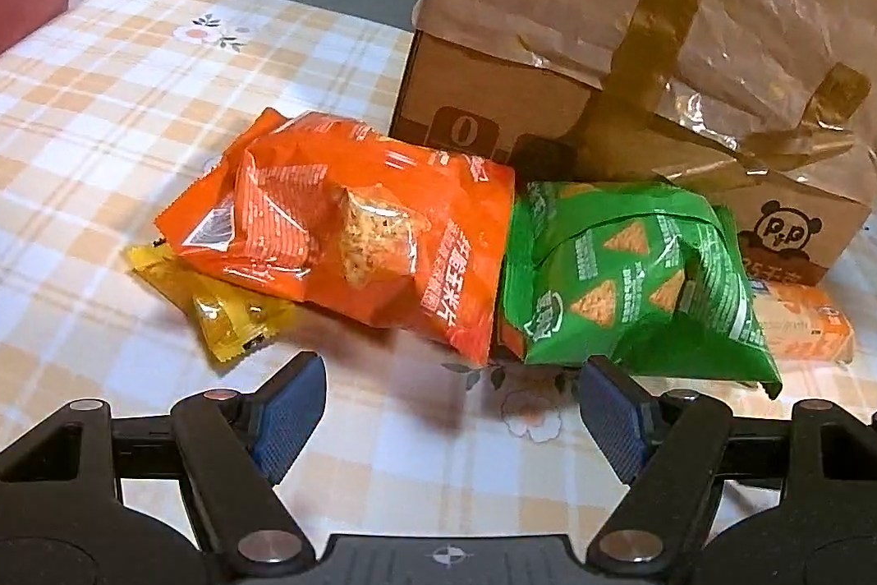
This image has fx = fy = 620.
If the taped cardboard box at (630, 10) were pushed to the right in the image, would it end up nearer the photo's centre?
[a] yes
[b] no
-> [b]
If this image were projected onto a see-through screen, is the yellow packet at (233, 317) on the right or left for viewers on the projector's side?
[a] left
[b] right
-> [a]
